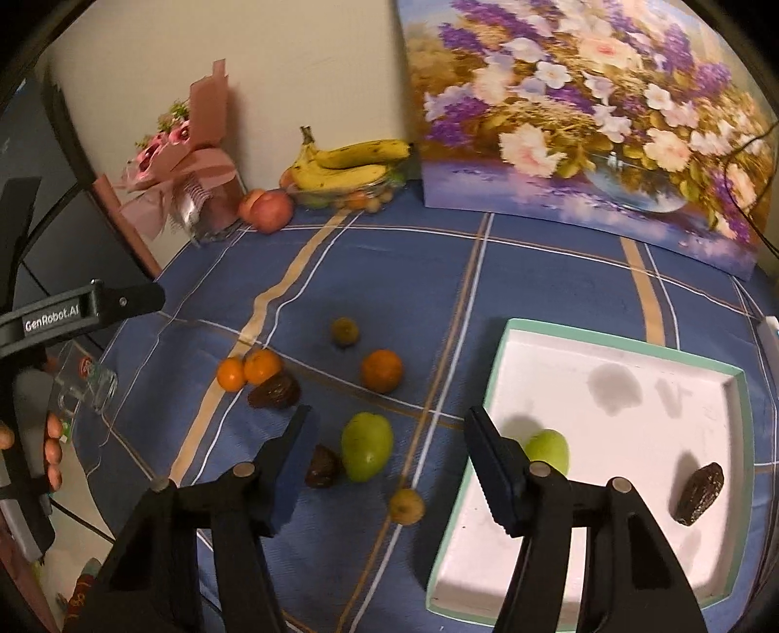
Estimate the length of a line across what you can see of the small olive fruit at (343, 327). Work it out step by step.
Real size ≈ 3.0 cm
Opposite edges: (340, 317), (349, 346)
Apparent size = √((349 − 340)² + (346 − 317)²) = 30 px
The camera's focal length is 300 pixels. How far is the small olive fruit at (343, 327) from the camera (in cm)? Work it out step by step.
Depth = focal length × real size ÷ apparent size = 300 × 3.0 ÷ 30 = 30.0 cm
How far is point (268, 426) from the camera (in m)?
0.255
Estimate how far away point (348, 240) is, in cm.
39.8
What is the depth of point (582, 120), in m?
0.235
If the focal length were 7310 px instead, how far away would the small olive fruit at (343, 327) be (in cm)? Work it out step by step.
Depth = focal length × real size ÷ apparent size = 7310 × 3.0 ÷ 30 = 731.0 cm
